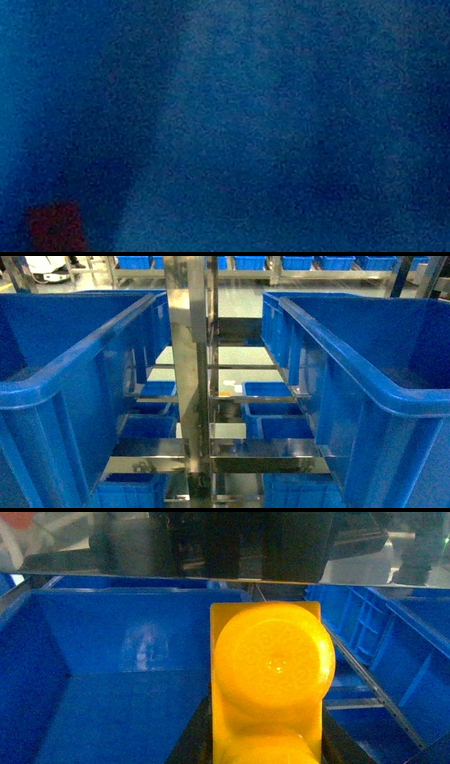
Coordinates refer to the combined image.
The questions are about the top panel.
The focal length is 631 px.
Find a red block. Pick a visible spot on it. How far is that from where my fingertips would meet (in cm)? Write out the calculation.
Where the fingertips would meet: pixel (210, 243), depth ≈ 10.1 cm
Red block: pixel (59, 230), depth ≈ 36.9 cm
Ahead = object depth - fingertip depth = 36.9 - 10.1 = 26.8 cm
Right of the fingertips ≈ -6.5 cm
Down from the fingertips ≈ 5.3 cm
Straight-line distance = √(ahead² + right² + down²) = √(26.8² + (-6.5)² + 5.3²) = 28.1 cm
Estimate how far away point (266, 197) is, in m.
0.441
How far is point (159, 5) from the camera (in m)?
0.595
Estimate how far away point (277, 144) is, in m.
0.477
